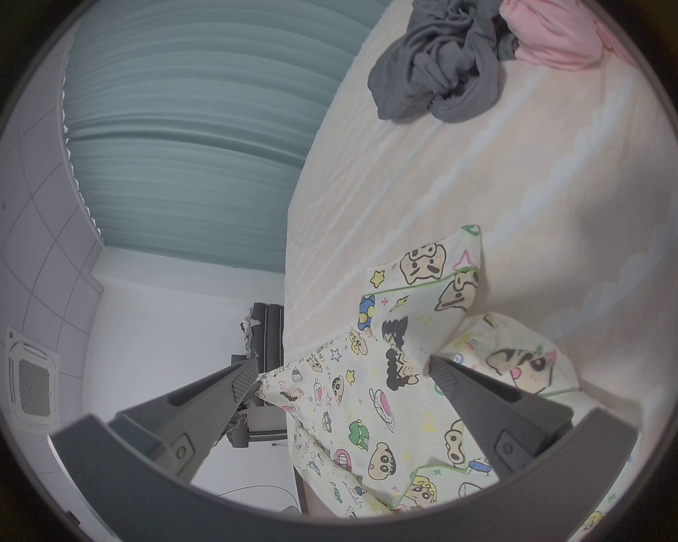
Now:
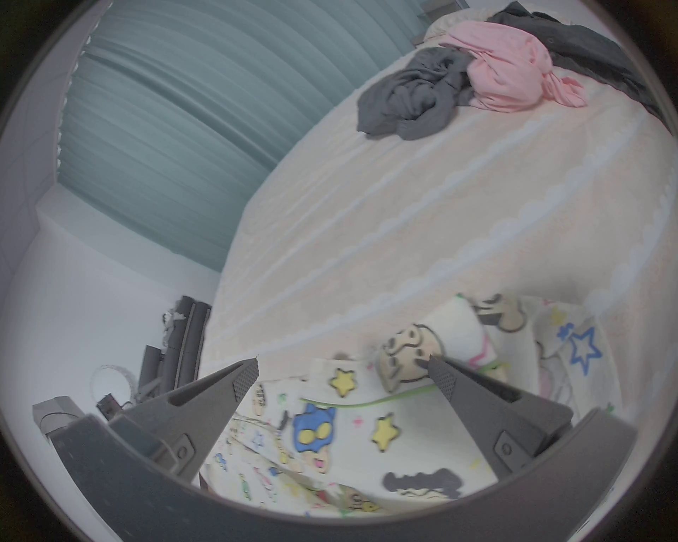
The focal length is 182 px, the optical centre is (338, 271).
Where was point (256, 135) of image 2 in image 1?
[274, 139]
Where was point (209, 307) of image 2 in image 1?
[281, 307]
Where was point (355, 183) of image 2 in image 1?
[399, 193]
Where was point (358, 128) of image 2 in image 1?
[380, 115]
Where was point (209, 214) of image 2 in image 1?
[258, 225]
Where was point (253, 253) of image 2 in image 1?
[309, 270]
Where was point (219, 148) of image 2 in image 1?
[245, 164]
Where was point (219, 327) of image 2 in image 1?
[294, 342]
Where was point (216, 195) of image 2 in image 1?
[259, 207]
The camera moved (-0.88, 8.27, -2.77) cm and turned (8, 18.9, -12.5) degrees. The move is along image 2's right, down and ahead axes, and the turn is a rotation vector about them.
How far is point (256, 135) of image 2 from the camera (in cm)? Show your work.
In image 1: (274, 139)
Lens distortion: too large to triangulate
Depth ~ 107.1 cm
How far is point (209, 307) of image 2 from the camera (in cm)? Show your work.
In image 1: (281, 307)
Lens distortion: too large to triangulate
Depth ~ 180.5 cm
